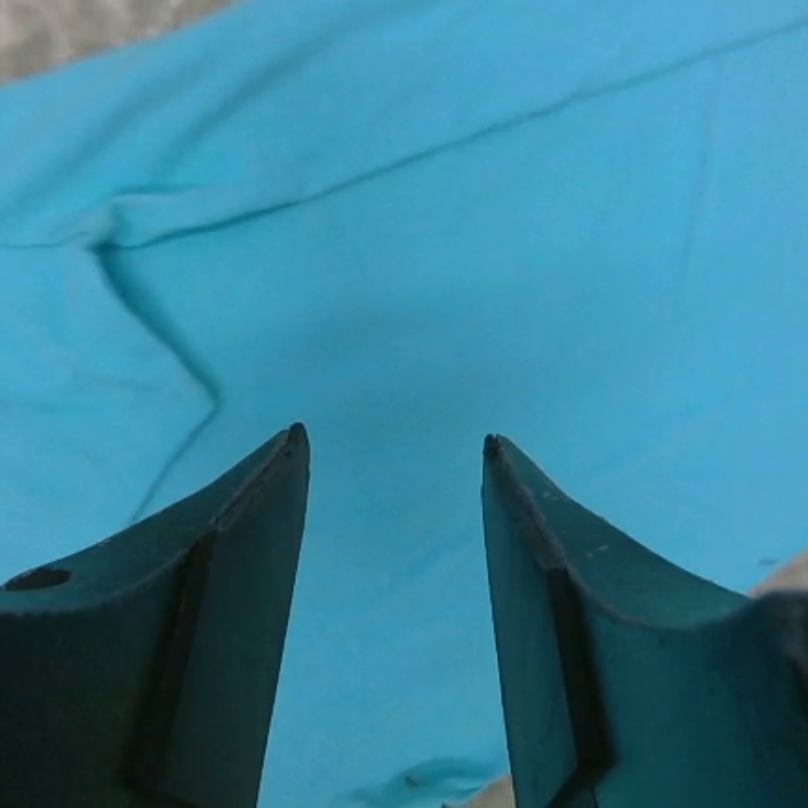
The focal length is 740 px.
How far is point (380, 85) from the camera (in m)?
0.300
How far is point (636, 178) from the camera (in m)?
0.344
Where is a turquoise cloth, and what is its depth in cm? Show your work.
Pixel: (547, 180)
Edge pixels: (255, 1), (500, 723)
Apparent span = √((500 - 255)² + (723 - 1)²) = 762 px
Real span ≈ 32.5 cm
Distance from the camera = focal length · real span / apparent span = 740 · 32.5 / 762 = 31.6 cm
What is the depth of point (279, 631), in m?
0.126
